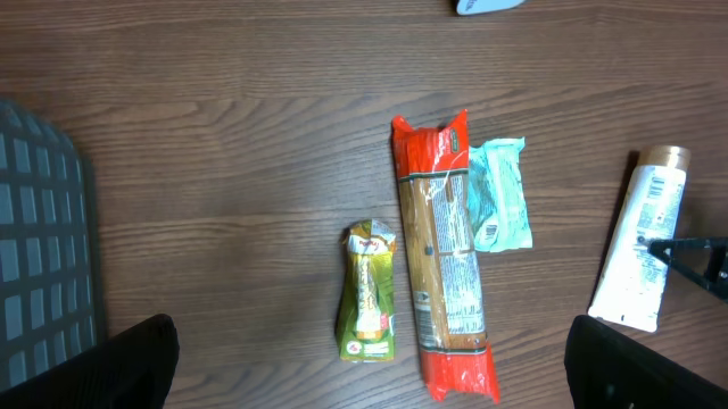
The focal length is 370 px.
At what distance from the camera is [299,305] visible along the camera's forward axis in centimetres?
39.6

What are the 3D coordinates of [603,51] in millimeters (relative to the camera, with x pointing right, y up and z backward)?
(297, 193, -457)

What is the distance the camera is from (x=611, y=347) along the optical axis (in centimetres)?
7.6

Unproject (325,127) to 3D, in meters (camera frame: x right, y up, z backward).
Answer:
(-0.044, 0.086, -0.406)

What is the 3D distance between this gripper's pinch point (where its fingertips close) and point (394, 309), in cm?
28.9

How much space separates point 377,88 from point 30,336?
36.5 cm

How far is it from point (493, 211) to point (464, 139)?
0.085 m

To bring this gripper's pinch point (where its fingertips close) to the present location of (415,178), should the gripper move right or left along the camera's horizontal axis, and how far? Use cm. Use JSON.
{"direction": "right", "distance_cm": 5.2}

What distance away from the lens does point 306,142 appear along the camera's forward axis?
403 millimetres

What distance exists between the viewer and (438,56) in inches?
16.81

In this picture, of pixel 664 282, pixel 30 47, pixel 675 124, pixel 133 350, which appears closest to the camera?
pixel 133 350

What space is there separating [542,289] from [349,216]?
245mm

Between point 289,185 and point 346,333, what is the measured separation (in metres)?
0.164

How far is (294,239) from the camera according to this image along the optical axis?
1.306 feet

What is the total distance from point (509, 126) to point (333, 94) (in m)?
0.209

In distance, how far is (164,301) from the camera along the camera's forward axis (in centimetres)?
37.8

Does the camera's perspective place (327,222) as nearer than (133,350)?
No

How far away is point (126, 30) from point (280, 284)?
1.019 feet

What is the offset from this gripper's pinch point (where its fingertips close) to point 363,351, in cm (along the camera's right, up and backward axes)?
(-0.1, -10.8, -26.3)

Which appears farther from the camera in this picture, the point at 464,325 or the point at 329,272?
the point at 329,272

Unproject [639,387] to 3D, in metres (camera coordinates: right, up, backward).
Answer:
(0.047, -0.032, -0.063)

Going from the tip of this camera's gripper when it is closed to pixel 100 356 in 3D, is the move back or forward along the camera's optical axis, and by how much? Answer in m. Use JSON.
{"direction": "back", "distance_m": 0.024}

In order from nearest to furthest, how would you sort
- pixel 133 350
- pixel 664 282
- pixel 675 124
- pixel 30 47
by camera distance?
pixel 133 350 → pixel 30 47 → pixel 664 282 → pixel 675 124

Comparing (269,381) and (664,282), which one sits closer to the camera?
(269,381)

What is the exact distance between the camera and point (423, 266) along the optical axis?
0.381 m

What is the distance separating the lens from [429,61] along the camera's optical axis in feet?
1.395

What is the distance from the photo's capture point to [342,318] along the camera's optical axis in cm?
37.8
